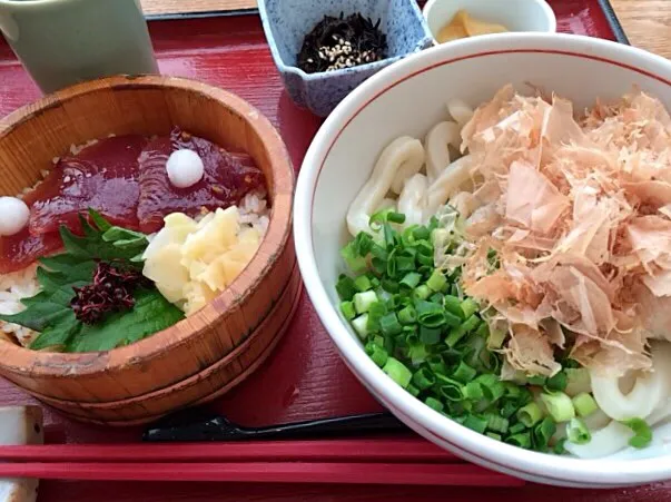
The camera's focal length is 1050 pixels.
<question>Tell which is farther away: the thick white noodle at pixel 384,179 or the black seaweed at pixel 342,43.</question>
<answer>Between the thick white noodle at pixel 384,179 and the black seaweed at pixel 342,43, the one lying at greater depth is the black seaweed.</answer>
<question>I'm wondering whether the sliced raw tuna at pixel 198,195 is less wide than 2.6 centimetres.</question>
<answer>Nope</answer>
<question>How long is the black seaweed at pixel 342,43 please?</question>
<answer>Measured along its longest side, the black seaweed at pixel 342,43 is about 5.1 centimetres.</answer>
